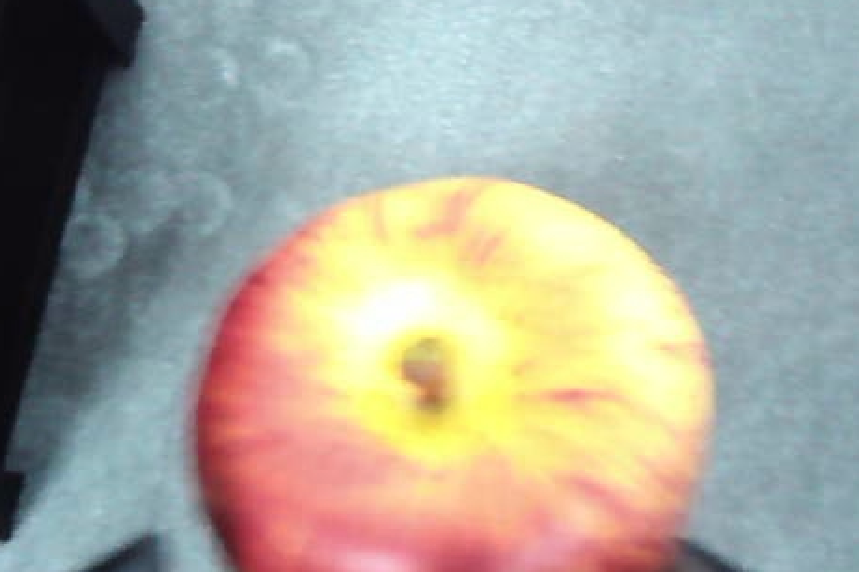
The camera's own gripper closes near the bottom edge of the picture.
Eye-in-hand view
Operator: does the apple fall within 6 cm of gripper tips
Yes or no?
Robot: Yes.
